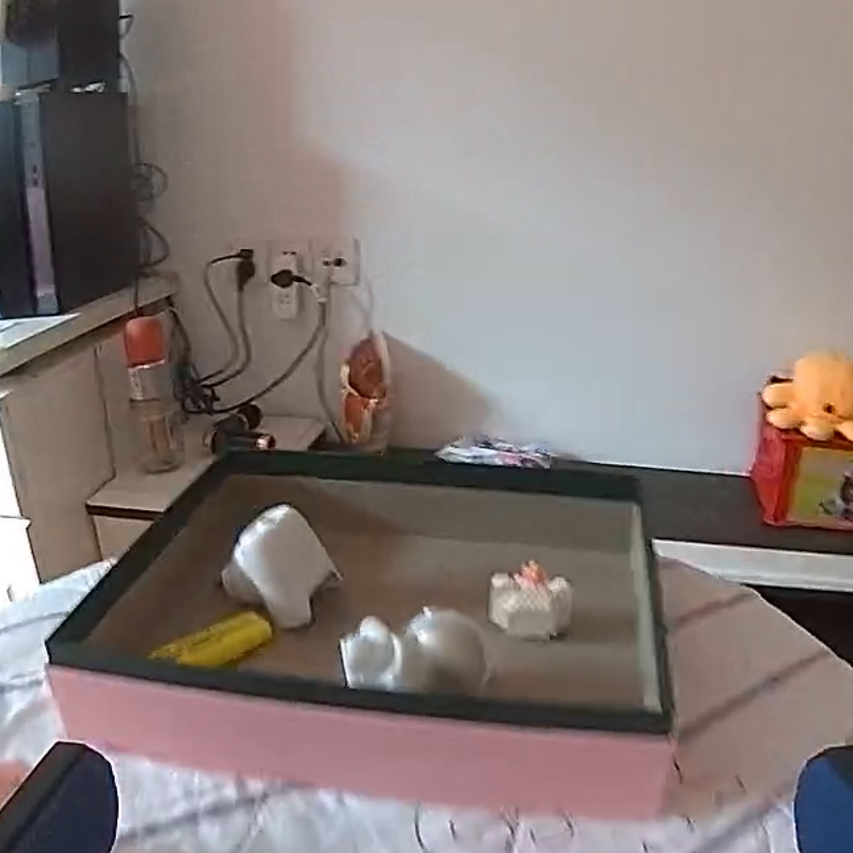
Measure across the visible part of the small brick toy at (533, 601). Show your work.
Real size ≈ 4.5 cm
Edges: (488, 601), (572, 601)
Apparent size = 572 - 488 = 84 px
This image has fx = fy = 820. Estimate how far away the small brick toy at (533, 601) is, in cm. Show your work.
Depth = focal length * real size / apparent size = 820 * 4.5 / 84 = 43.9 cm
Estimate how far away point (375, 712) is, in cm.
32.3
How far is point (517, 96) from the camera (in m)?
1.233
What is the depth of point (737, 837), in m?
0.312
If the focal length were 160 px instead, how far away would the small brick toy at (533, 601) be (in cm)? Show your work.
Depth = focal length * real size / apparent size = 160 * 4.5 / 84 = 8.6 cm
